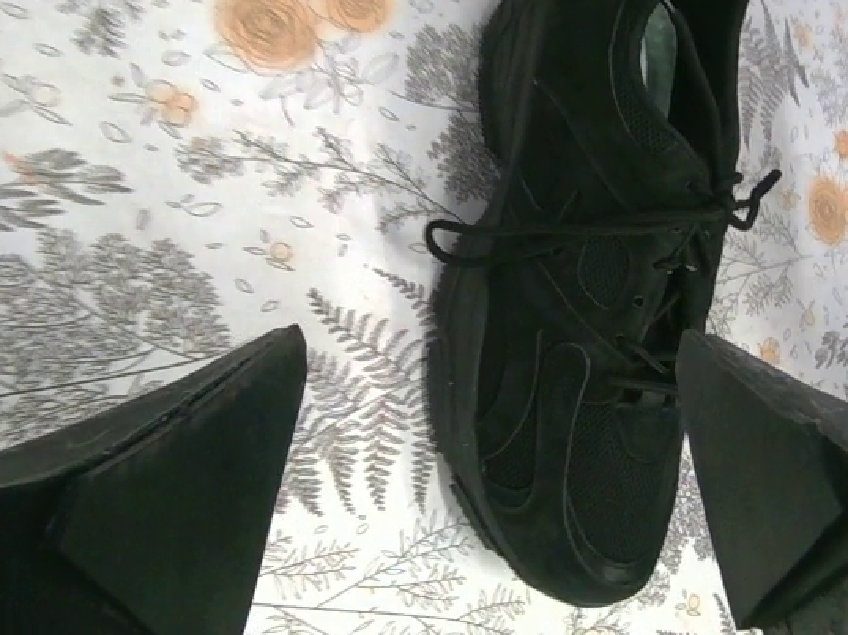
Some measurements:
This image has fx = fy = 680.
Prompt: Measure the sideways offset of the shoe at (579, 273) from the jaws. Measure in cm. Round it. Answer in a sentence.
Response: Laterally, the shoe at (579, 273) lies away from the gripper tips by 3cm to the right.

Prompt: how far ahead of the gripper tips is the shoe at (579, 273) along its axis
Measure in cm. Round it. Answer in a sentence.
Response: Ignoring sideways offset, the shoe at (579, 273) is ahead of the fingertips along the approach axis by 7cm.

